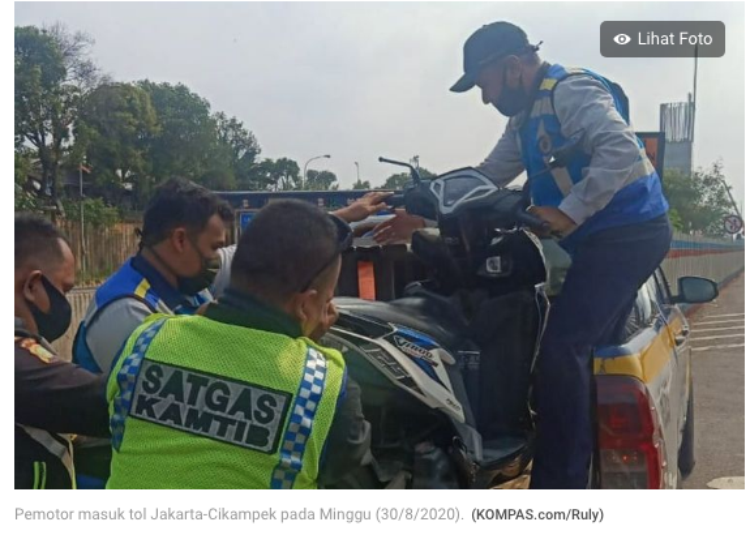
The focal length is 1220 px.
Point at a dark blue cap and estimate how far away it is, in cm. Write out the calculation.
Location: (489, 50)
Edges: (450, 88), (518, 28)
Size in the image = sqrt((518 - 450)^2 + (88 - 28)^2) = 91 px
Actual size ≈ 24.9 cm
Depth = focal length * actual size / size in the image = 1220 * 24.9 / 91 = 333.8 cm
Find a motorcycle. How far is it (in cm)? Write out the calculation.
Location: (453, 341)
Edges: (429, 487), (479, 171)
Size in the image = sqrt((479 - 429)^2 + (487 - 171)^2) = 320 px
Actual size ≈ 85.3 cm
Depth = focal length * actual size / size in the image = 1220 * 85.3 / 320 = 325.2 cm
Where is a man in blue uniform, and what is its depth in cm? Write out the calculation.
Location: (571, 210)
Edges: (517, 26), (587, 480)
Size in the image = sqrt((587 - 517)^2 + (480 - 26)^2) = 459 px
Actual size ≈ 123.1 cm
Depth = focal length * actual size / size in the image = 1220 * 123.1 / 459 = 327.2 cm
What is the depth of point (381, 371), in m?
2.954
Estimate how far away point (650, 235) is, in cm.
330.4
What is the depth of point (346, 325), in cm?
305.8
